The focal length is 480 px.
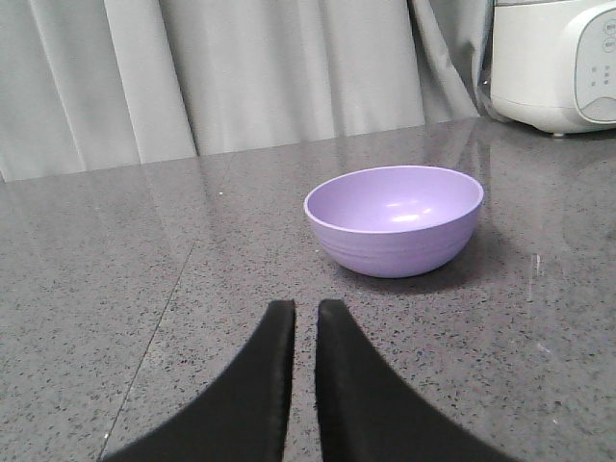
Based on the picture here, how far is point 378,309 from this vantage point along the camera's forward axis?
33.0 centimetres

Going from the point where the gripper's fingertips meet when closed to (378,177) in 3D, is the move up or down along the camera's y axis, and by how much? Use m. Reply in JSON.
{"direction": "up", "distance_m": 0.064}

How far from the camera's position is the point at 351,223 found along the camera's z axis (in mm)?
409

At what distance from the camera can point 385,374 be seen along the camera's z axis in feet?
0.27

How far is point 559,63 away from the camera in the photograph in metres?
0.56

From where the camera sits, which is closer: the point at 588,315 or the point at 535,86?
the point at 588,315

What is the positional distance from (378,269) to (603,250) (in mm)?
175

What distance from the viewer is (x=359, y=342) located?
0.308ft

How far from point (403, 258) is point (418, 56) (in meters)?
0.54

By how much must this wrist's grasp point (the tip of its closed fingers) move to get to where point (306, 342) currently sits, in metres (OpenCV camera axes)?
(0.000, 0.051, 0.187)

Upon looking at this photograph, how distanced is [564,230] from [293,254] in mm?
227

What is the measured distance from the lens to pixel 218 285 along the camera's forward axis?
0.39 m

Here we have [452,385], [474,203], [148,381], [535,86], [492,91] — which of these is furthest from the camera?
[492,91]

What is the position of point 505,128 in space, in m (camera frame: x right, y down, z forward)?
(0.289, -0.127, 0.696)

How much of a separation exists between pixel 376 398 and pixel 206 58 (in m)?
0.76

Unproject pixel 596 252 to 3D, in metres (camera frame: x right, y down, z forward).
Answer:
(0.216, 0.027, 0.360)

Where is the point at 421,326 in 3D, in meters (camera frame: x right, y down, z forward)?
(0.073, 0.071, 0.306)

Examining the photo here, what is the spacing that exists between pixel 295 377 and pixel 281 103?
0.56 m

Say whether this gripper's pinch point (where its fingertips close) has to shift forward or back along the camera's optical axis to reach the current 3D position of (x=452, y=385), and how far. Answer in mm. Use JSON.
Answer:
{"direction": "forward", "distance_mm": 137}

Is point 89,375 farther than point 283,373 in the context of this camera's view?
Yes

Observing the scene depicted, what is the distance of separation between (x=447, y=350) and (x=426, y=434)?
0.766 feet

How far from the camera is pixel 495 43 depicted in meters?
0.68

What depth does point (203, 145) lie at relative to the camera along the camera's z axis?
79.7 cm

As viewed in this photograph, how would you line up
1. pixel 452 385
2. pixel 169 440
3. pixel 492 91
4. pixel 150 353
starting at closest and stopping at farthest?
pixel 169 440
pixel 452 385
pixel 150 353
pixel 492 91

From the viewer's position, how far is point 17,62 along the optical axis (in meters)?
0.74

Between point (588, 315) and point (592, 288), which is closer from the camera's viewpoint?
point (588, 315)

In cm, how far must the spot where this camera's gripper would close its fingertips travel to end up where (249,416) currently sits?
5.2
